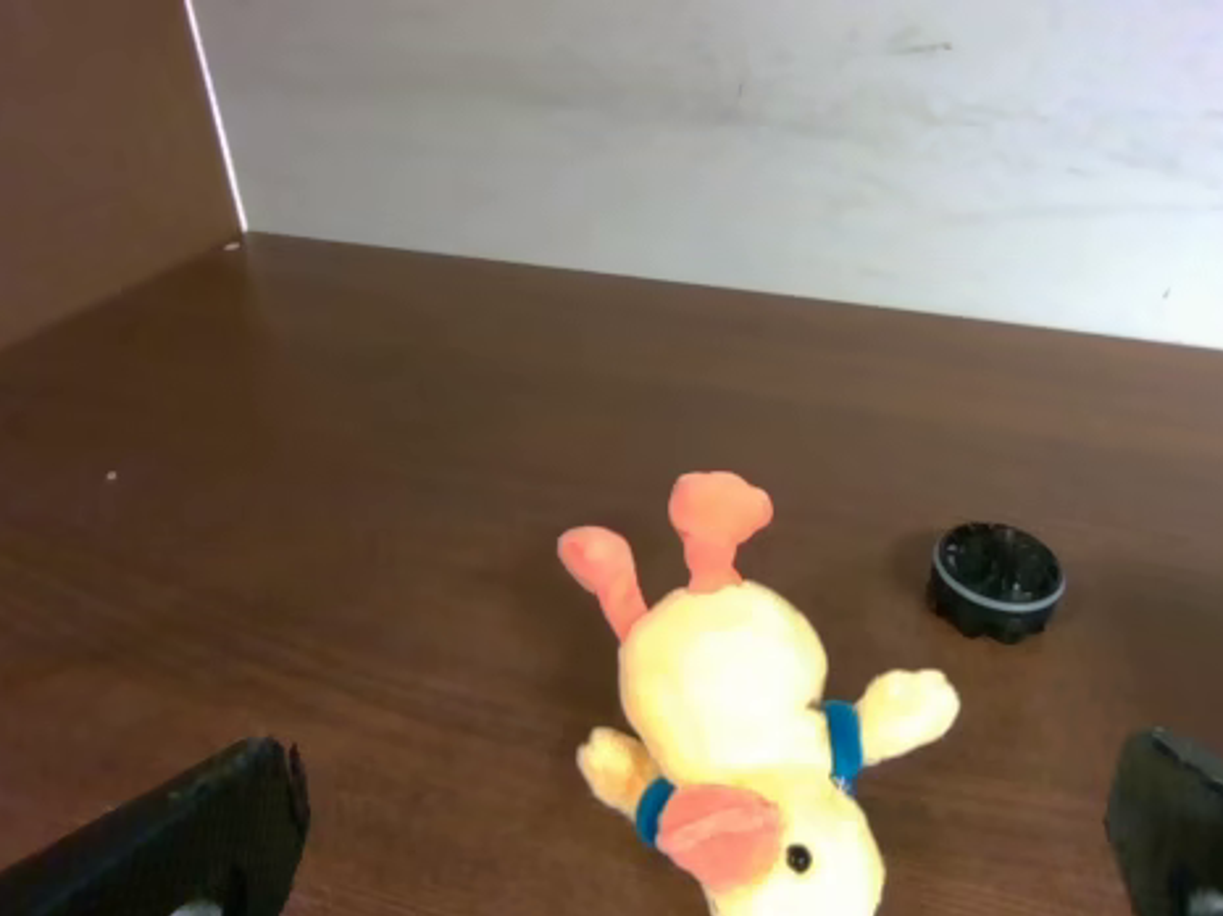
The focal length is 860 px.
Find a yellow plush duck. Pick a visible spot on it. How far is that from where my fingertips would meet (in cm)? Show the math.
Where the fingertips would meet: at (706, 778), depth ≈ 9.5 cm
Yellow plush duck: at (729, 785), depth ≈ 23.7 cm
Ahead = object depth - fingertip depth = 23.7 - 9.5 = 14.2 cm
Right of the fingertips ≈ 0.5 cm
Down from the fingertips ≈ 5.2 cm
Total distance = sqrt(ahead^2 + right^2 + down^2) = sqrt(14.2^2 + 0.5^2 + 5.2^2) = 15.1 cm
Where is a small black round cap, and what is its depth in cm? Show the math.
Location: (1000, 583)
Edges: (932, 569), (1061, 595)
Size in pixels = sqrt((1061 - 932)^2 + (595 - 569)^2) = 132 px
Actual size ≈ 5.1 cm
Depth = focal length * actual size / size in pixels = 860 * 5.1 / 132 = 33.2 cm
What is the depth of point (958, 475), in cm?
44.4
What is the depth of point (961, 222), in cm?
57.3
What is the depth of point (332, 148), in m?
0.650
